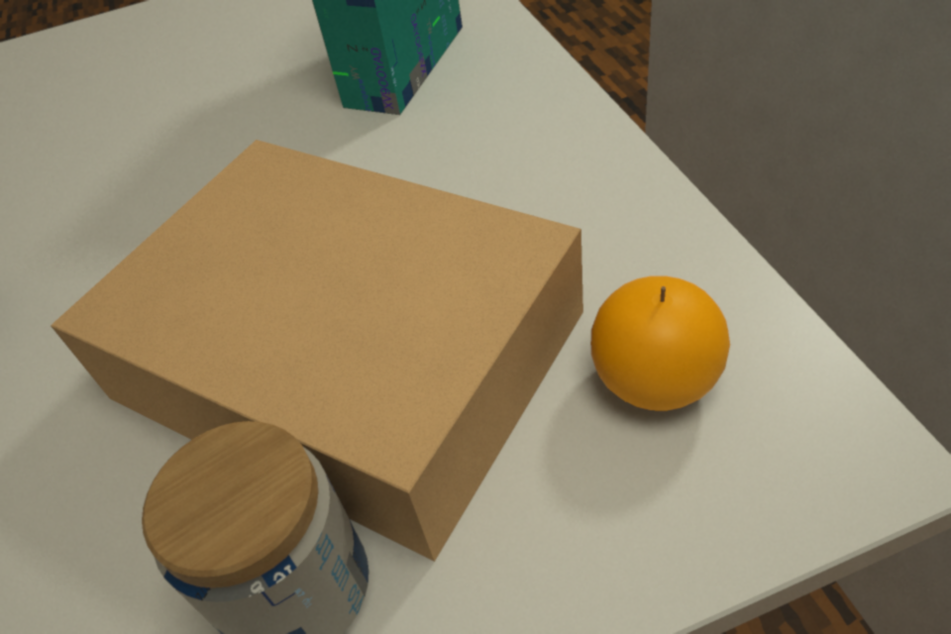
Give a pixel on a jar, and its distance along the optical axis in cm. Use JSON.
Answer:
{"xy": [256, 534], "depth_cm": 32.6}

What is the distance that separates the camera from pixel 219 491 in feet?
1.12

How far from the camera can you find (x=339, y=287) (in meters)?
0.46

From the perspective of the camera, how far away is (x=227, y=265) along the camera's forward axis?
483 millimetres

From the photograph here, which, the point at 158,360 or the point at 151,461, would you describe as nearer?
the point at 158,360

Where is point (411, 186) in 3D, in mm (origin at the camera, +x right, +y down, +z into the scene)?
(-42, -86, 512)

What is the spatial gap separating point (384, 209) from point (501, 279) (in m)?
0.10

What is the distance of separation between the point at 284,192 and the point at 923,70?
0.63 meters

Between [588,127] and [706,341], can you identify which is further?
[588,127]

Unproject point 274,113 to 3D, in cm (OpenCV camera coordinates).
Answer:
(-18.8, -19.1, 73.3)

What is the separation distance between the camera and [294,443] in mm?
354

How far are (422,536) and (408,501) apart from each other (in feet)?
0.12

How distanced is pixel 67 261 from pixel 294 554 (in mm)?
410

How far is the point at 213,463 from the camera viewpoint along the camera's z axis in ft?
1.16

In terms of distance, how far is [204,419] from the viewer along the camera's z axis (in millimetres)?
446

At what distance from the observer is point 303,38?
0.82 meters

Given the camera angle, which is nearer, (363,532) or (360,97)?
(363,532)

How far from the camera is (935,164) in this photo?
30.73 inches
